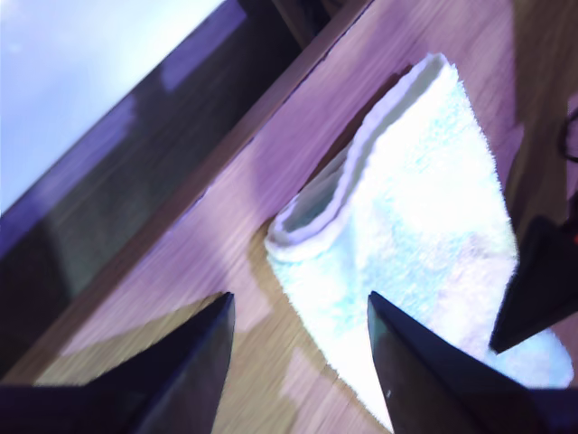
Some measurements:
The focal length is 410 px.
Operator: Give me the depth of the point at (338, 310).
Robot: roughly 5.9 inches
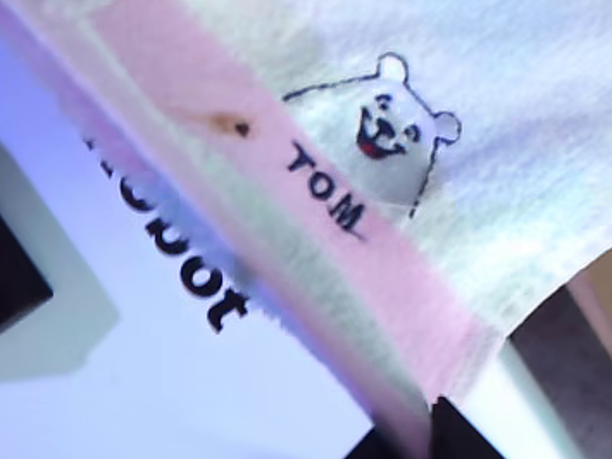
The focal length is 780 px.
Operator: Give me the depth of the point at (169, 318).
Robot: roughly 10.7 inches
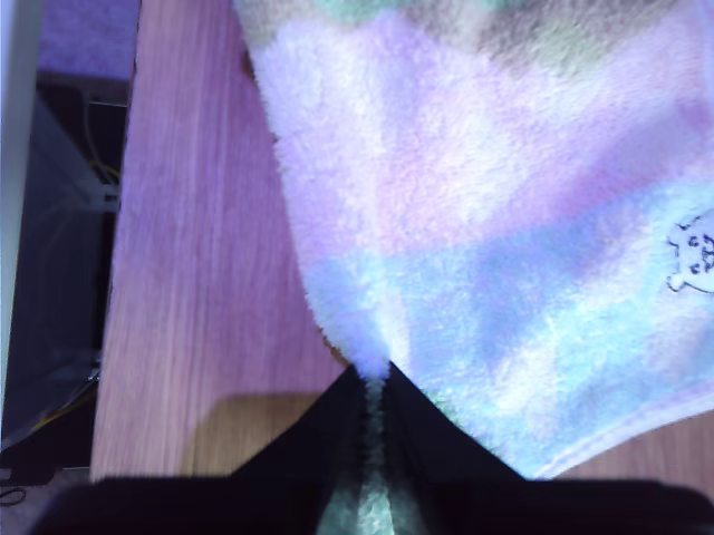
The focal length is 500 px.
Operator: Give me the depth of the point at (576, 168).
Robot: roughly 6.8 inches
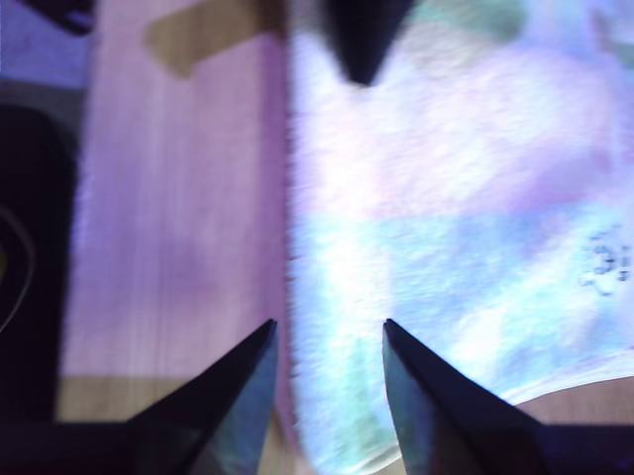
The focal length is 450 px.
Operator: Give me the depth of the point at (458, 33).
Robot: roughly 7.8 inches
